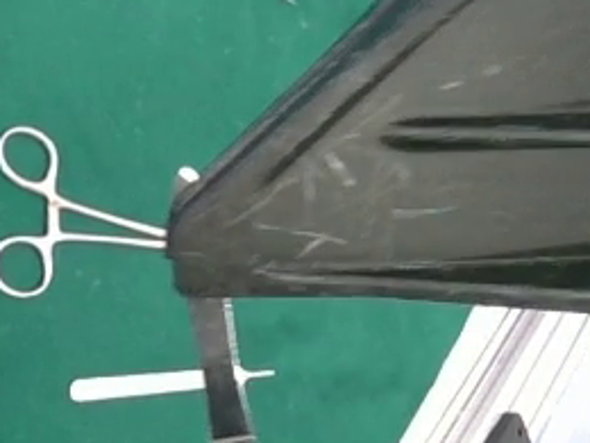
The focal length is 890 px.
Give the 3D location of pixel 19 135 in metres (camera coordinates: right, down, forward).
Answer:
(-0.109, -0.034, 0.345)

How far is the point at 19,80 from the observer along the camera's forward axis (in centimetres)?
34.8

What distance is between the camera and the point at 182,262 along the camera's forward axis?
129 mm

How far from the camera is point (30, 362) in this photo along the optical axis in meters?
0.336

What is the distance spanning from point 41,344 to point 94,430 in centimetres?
4.5

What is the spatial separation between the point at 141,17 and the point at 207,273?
298 millimetres

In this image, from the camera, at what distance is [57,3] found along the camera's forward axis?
368 mm

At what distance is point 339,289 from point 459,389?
487 millimetres

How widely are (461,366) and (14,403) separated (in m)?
0.353

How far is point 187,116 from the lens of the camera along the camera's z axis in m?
0.421

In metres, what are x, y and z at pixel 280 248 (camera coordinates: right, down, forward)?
(-0.002, 0.004, 0.130)

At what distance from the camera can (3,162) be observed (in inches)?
13.28

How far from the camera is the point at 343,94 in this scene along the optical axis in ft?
0.413

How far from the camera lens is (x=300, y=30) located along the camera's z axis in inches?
19.53

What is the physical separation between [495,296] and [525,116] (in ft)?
0.083

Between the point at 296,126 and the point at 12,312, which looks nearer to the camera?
the point at 296,126

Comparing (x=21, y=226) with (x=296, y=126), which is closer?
(x=296, y=126)

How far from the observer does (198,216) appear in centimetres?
12.7

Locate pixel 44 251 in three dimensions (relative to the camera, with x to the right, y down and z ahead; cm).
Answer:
(-10.1, 1.1, 34.7)

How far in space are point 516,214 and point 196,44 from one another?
31.8 cm
